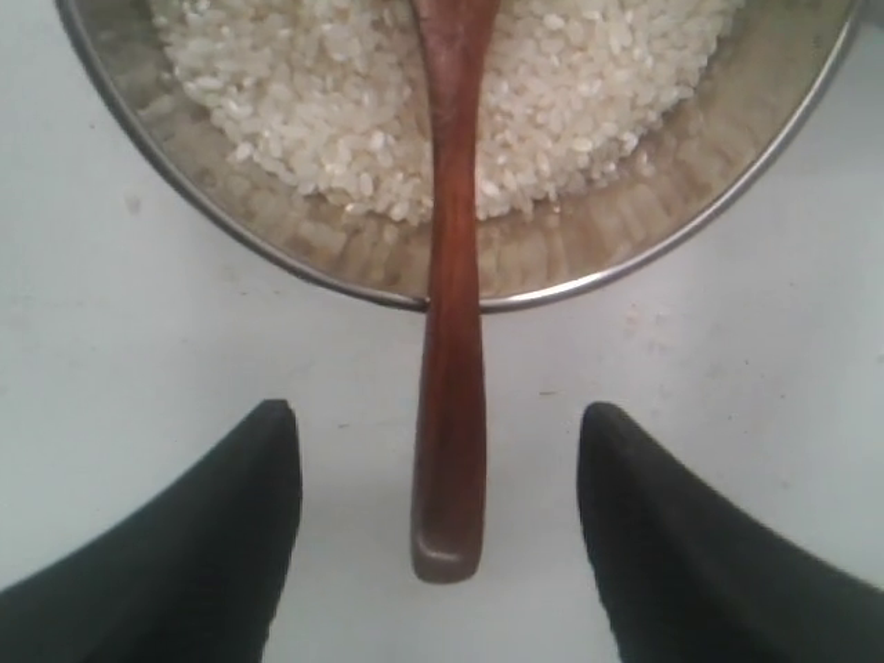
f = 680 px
sideways offset of the spoon at (455,347) from fingertips: Right by 0.4 centimeters
gripper line to the spoon at (455,347), vertical (wrist cam): Up by 1.7 centimeters
hand lateral shift for the rice at (305,112): Left by 2.6 centimeters
the rice at (305,112) depth value: 13.7 centimeters
